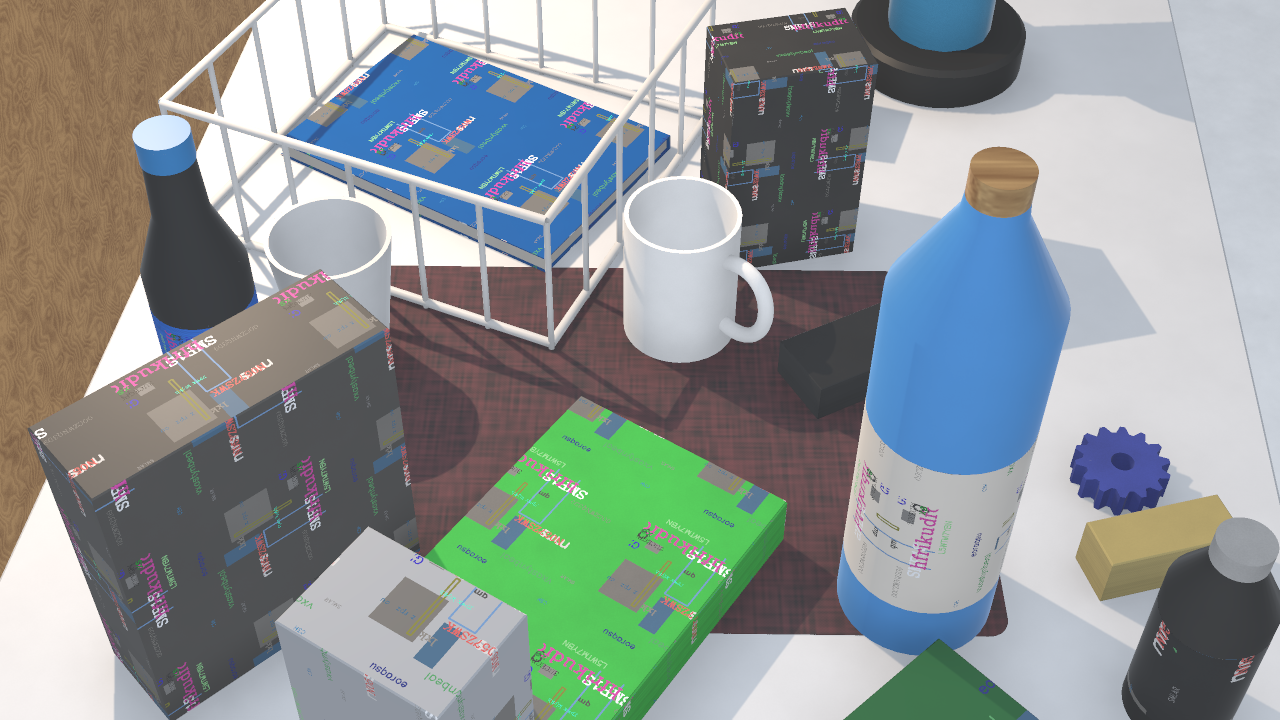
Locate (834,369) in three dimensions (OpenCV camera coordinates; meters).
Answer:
(0.122, 0.006, 1.028)

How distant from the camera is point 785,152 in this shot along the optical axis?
1.066 metres

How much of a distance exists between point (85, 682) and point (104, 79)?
0.523 meters

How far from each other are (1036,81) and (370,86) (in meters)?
0.518

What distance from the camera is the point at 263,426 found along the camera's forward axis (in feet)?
2.621

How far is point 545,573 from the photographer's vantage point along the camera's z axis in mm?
908

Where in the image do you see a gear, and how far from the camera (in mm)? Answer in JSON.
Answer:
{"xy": [1119, 471], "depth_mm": 987}

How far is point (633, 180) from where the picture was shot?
1.197 m

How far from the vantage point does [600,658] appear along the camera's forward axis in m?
0.869

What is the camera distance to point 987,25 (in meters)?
1.261

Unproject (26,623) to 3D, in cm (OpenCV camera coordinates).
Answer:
(-34.5, 14.8, 92.3)

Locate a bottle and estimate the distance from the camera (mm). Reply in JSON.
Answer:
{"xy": [1207, 628], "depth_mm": 805}

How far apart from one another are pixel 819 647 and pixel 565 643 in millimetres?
146

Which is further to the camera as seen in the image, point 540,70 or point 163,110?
point 540,70

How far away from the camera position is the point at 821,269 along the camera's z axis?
1.135 m

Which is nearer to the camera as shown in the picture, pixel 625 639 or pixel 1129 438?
pixel 625 639

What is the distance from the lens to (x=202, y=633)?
85.5 centimetres

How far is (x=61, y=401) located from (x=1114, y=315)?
2.462 ft

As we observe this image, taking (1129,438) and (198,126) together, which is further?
(198,126)
